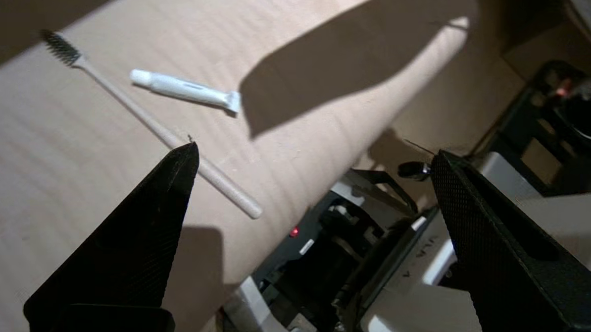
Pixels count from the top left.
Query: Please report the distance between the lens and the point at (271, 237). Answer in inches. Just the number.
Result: 9.2
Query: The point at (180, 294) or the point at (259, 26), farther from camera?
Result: point at (259, 26)
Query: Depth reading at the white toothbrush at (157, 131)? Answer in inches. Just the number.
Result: 8.4
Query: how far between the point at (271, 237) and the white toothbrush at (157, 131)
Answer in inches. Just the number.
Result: 4.2
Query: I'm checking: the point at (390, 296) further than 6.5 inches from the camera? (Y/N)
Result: Y.
